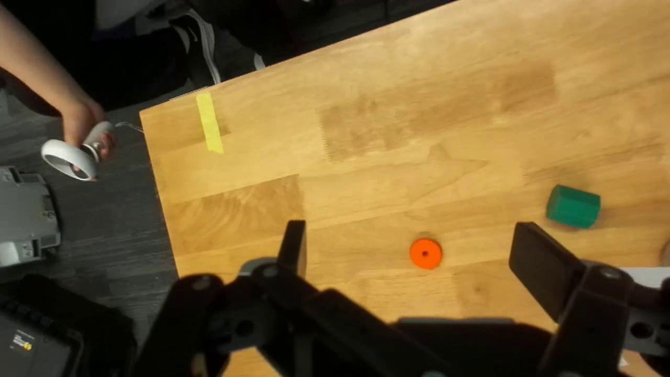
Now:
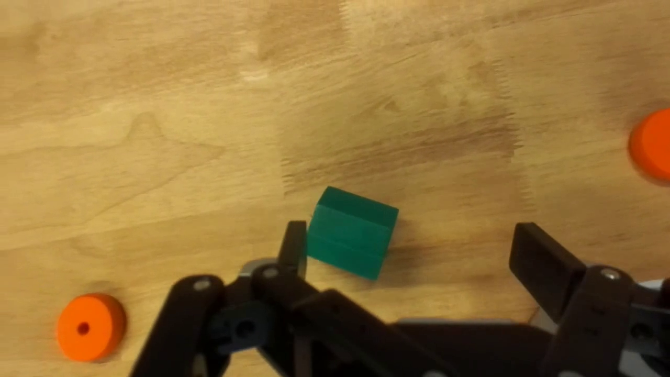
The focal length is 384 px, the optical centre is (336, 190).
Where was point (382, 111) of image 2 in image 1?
[581, 137]
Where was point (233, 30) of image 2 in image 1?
[484, 93]
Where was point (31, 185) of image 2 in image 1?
[377, 185]
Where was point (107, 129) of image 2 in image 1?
[415, 154]
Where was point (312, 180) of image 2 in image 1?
[540, 177]
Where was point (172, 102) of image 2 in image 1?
[452, 137]
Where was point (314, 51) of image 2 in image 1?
[537, 104]
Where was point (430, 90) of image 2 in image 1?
[610, 124]
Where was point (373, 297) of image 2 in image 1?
[577, 235]
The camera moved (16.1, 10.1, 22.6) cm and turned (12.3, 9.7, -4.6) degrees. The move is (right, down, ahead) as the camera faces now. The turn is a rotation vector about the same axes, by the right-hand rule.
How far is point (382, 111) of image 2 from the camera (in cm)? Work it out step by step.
Match in image 1: (581, 137)
Lens distortion: small
Corrected for the turn = (581, 137) rotated by (-12.3, -9.7, 4.6) degrees = (497, 237)
Disparity in y = 237 − 111 = 126 px
Pixels from centre = 237 − 190 = 47 px
Depth = (focal length × move down − pixels from centre × move ahead) / disparity = (384 × 10.1 − 47 × 22.6) / 126 = (3878.4 − 1062.2) / 126 = 2816.2 / 126 = 22.4 cm
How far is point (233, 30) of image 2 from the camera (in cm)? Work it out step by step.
Match in image 1: (484, 93)
Lens distortion: small
Corrected for the turn = (484, 93) rotated by (-12.3, -9.7, 4.6) degrees = (414, 189)
Disparity in x = 414 − 233 = 181 px
Pixels from centre = 414 − 336 = 78 px
Depth = (focal length × move right − pixels from centre × move ahead) / disparity = (384 × 16.1 − 78 × 22.6) / 181 = (6182.4 − 1762.8) / 181 = 4419.6 / 181 = 24.4 cm
